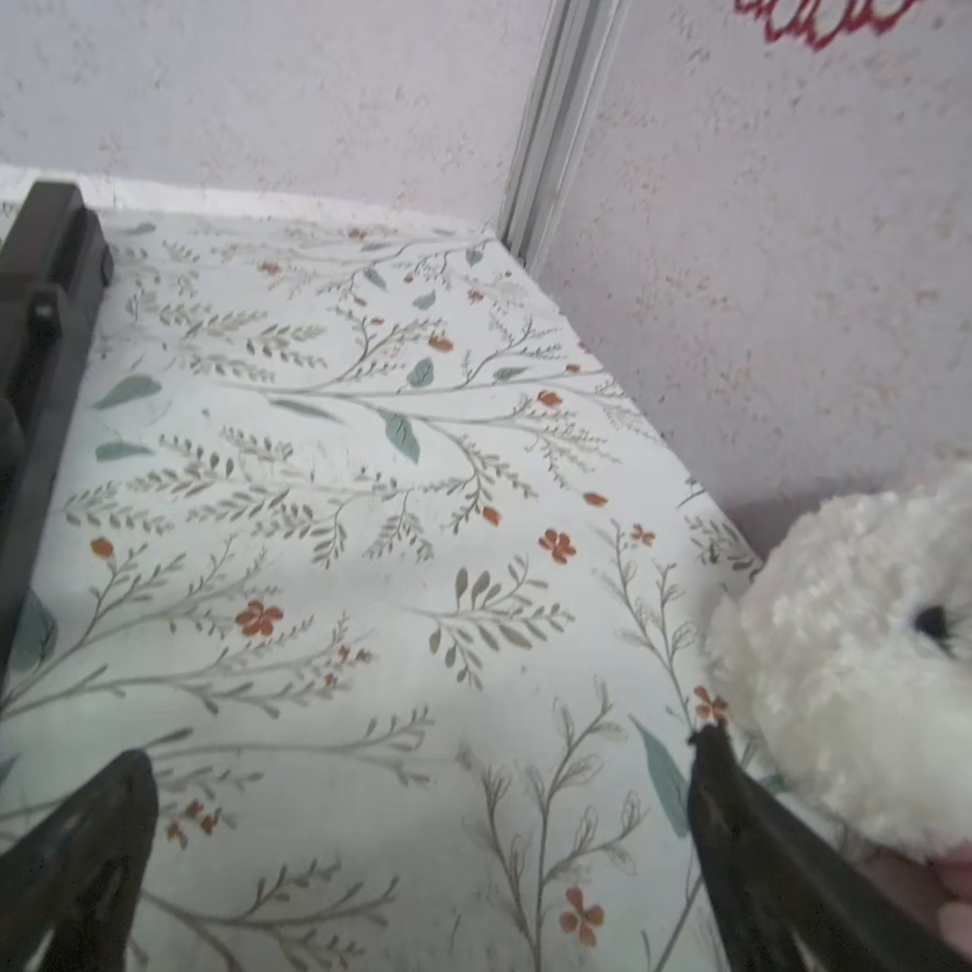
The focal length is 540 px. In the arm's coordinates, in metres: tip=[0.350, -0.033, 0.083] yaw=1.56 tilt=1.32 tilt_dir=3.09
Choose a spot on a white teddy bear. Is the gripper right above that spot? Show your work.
White teddy bear: at (960, 657)
Going straight down, the gripper lands at: (389, 903)
Gap right in the picture: about 0.144 m
Gap up in the picture: about 0.042 m
Picture right, in the arm's axes = (cos(yaw), sin(yaw)) = (cos(1.56), sin(1.56)) = (0.011, 1.000)
Picture up, in the arm's axes = (-sin(yaw), cos(yaw)) = (-1.000, 0.011)
Move = gap right * picture right + gap up * picture up = 0.144 * (0.011, 1.000) + 0.042 * (-1.000, 0.011) = (-0.040, 0.144) m
Goal = tip + move = (0.350, -0.033) + (-0.040, 0.144) = (0.310, 0.111) m
Distance to move = sqrt((-0.040)^2 + 0.144^2) = 0.149 m
Lined up (within 0.02 m)? 0.149 >= 0.02, so no
